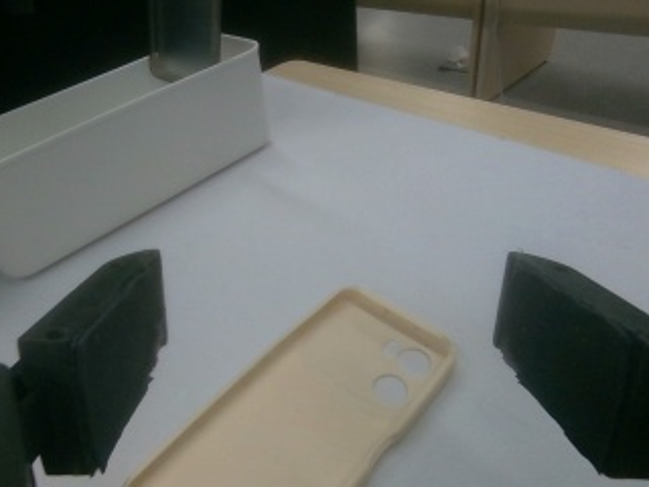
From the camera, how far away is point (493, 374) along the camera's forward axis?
22.9cm

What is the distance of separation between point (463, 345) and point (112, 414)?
206 millimetres

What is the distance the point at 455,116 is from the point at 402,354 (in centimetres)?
31.9

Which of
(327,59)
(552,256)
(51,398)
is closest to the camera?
(51,398)

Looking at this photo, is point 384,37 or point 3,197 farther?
point 384,37

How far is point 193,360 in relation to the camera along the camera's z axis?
0.834 ft

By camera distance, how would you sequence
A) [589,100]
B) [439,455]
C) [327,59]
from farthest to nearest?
[589,100] > [327,59] > [439,455]

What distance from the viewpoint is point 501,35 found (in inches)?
67.62

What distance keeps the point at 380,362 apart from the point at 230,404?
8.3 cm

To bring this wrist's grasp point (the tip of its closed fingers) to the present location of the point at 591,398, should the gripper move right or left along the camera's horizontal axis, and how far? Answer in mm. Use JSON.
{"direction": "right", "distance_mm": 43}

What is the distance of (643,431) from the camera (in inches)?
2.74

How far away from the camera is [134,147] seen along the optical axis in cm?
33.4

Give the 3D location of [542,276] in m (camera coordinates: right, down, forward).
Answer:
(0.041, 0.006, 0.087)

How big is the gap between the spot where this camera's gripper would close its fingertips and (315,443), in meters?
0.129

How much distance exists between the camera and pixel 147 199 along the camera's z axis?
1.191 ft

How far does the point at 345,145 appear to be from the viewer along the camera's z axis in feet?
1.368

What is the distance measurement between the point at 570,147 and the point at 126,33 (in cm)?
80.5

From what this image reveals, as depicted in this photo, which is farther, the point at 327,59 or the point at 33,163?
the point at 327,59

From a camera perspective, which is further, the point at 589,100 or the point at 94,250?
the point at 589,100

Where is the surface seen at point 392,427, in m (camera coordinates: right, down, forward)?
(0.031, 0.086, 0.208)

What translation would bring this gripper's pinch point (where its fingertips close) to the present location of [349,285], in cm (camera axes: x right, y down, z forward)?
(1.5, 1.8, 17.3)

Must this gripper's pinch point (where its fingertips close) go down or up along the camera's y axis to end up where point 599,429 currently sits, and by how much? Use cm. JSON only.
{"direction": "down", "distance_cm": 2.1}

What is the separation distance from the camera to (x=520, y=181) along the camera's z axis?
34.5 centimetres

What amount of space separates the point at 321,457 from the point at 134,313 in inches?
6.11

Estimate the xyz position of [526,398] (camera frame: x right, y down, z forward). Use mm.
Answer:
(96, 75, 218)

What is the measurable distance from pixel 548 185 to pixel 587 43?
229.5cm

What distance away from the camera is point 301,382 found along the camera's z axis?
234mm
